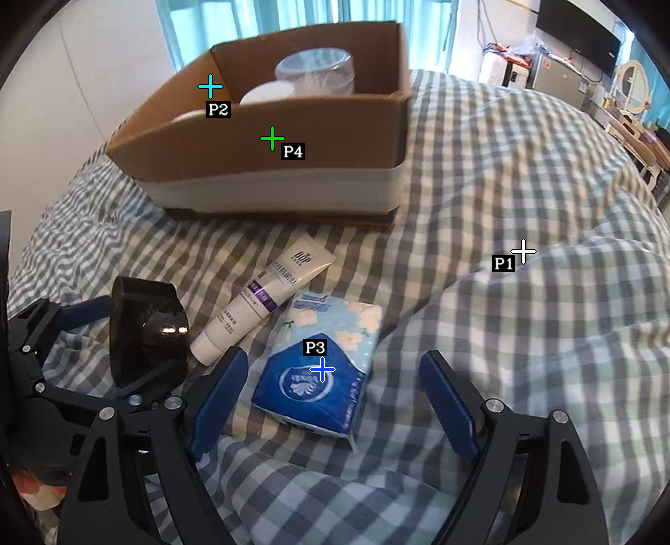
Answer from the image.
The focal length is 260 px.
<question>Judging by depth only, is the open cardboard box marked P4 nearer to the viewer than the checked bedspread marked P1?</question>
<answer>Yep.</answer>
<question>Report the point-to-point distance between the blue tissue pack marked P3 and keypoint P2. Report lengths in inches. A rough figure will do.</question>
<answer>12</answer>
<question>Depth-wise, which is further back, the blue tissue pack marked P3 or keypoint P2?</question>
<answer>keypoint P2</answer>
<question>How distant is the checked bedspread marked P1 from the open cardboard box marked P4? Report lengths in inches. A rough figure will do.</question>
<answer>7</answer>
